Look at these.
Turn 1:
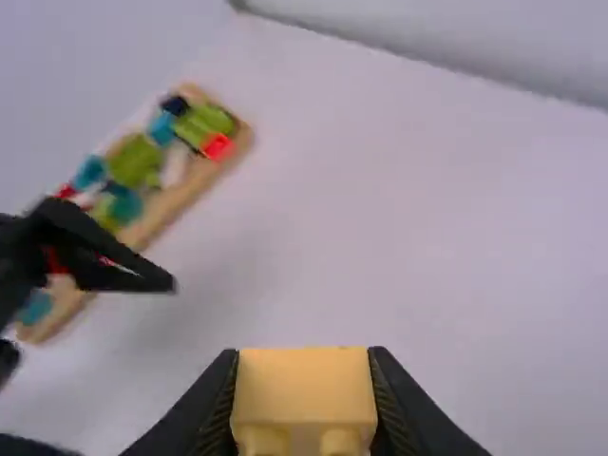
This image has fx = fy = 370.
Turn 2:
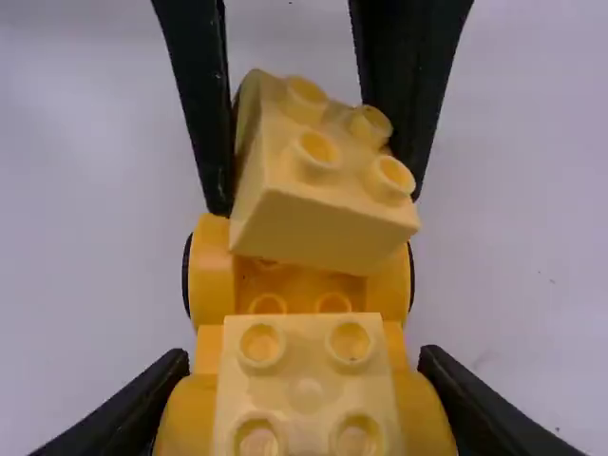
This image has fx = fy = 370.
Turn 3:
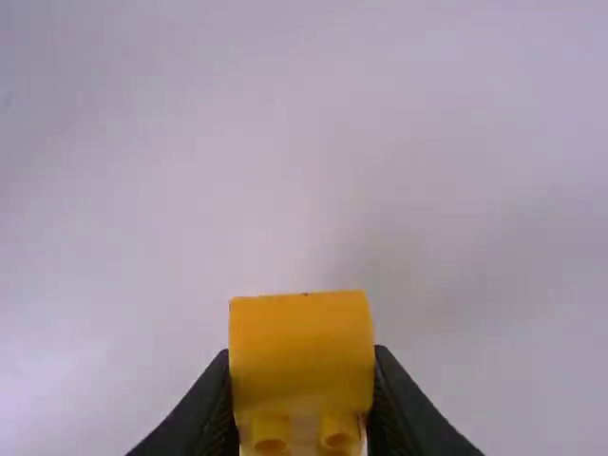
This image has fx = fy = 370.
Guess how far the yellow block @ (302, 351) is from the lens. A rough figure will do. Roughly 79 mm.
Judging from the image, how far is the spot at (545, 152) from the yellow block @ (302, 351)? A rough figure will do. I'd say 174 mm.
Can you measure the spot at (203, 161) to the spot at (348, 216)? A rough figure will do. The distance is about 86 mm.
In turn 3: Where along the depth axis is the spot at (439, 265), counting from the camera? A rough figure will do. Roughly 188 mm from the viewpoint.
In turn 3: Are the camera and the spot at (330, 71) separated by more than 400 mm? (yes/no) no
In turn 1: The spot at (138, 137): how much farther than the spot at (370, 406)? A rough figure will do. By about 460 mm.
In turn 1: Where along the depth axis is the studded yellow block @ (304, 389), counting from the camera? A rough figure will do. Depth: 81 mm.
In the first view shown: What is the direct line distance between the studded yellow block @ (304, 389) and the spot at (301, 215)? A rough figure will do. Somewhere around 307 mm.
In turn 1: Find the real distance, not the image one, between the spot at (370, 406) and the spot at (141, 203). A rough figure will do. Just about 484 mm.
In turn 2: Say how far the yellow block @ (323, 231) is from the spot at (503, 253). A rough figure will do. The distance is about 95 mm.
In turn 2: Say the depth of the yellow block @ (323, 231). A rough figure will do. Its depth is about 71 mm.
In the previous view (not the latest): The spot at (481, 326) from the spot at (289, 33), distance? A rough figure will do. approx 206 mm
